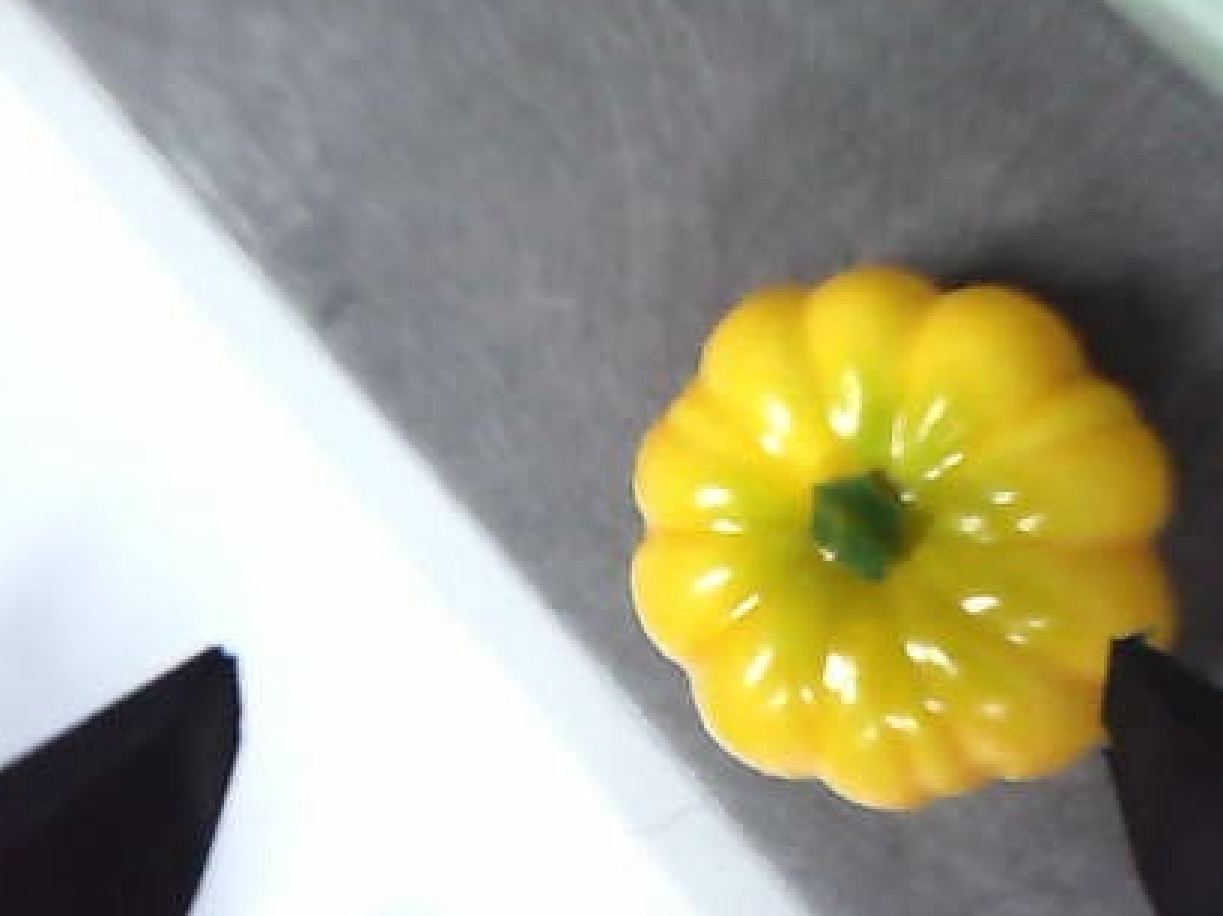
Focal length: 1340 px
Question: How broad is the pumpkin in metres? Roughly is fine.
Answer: 0.07 m

